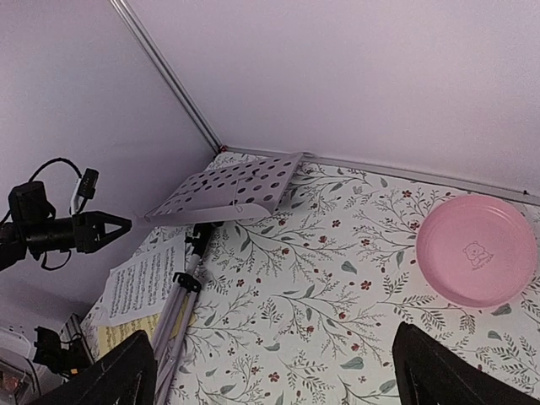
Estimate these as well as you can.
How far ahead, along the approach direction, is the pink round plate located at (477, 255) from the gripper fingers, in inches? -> 8.7in
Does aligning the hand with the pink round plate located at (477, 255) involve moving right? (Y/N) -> Y
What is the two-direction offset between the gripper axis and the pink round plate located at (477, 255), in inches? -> 12.3in right, 5.4in down
